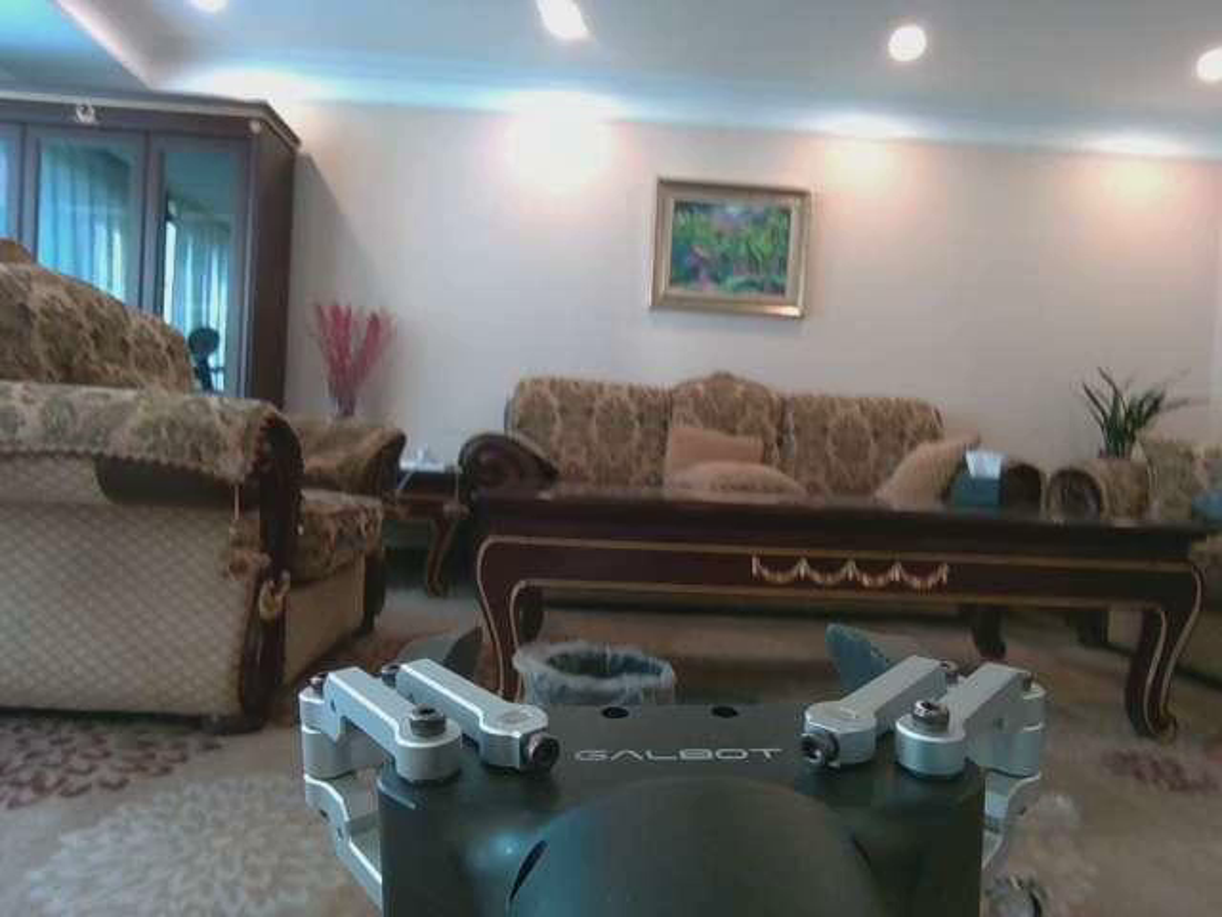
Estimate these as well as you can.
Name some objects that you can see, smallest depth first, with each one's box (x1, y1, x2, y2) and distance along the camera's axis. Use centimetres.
- brown floral sofa: [0, 245, 403, 726]; 146.9 cm
- dark wooden coffee table: [475, 485, 1203, 739]; 165.0 cm
- brown floral sofa: [1044, 437, 1222, 680]; 254.3 cm
- beige cushion: [668, 460, 806, 497]; 293.5 cm
- wooden side table: [384, 466, 468, 596]; 294.8 cm
- beige cushion: [876, 436, 980, 504]; 314.8 cm
- dark wooden cabinet: [0, 92, 300, 405]; 333.0 cm
- beige cushion: [664, 424, 764, 483]; 342.1 cm
- brown floral sofa: [460, 373, 943, 497]; 347.1 cm
- pink flower vase: [313, 302, 395, 416]; 363.0 cm
- green potted plant: [1083, 369, 1191, 458]; 371.5 cm
- framed colorful painting: [651, 180, 811, 317]; 381.4 cm

